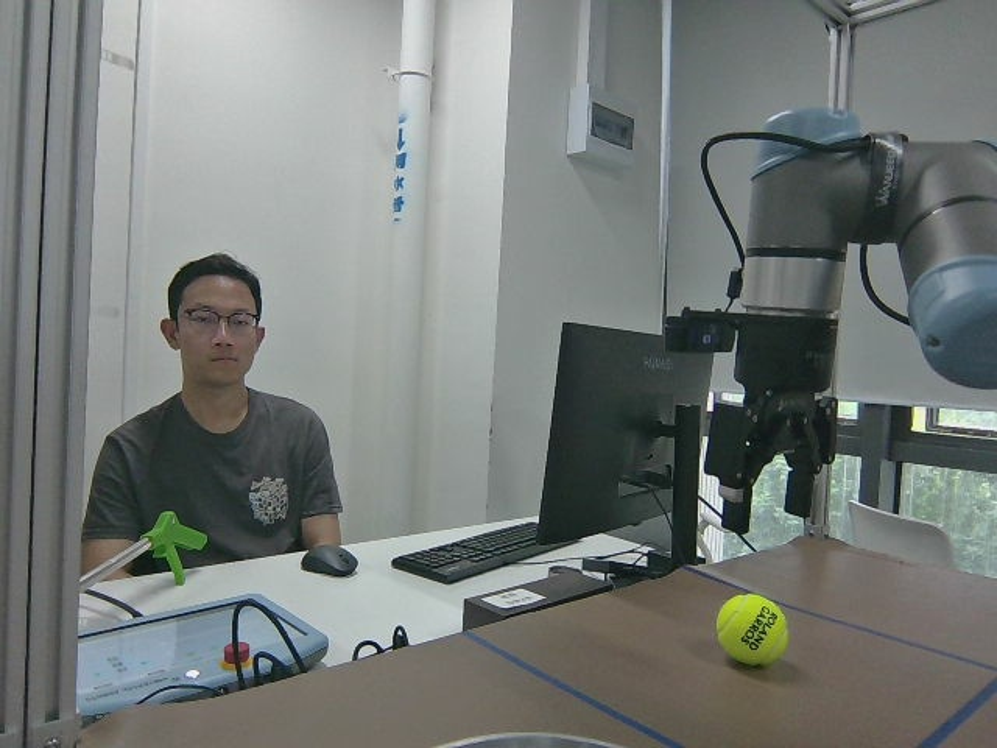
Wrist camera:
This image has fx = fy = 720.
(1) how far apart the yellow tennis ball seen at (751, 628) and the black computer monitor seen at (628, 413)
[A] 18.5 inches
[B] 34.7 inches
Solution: [A] 18.5 inches
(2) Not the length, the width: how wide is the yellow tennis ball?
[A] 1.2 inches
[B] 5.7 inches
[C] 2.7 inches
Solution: [C] 2.7 inches
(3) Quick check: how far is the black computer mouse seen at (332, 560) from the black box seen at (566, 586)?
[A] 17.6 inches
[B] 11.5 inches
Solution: [A] 17.6 inches
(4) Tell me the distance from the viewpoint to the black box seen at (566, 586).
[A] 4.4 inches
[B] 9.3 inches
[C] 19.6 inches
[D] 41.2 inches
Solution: [D] 41.2 inches
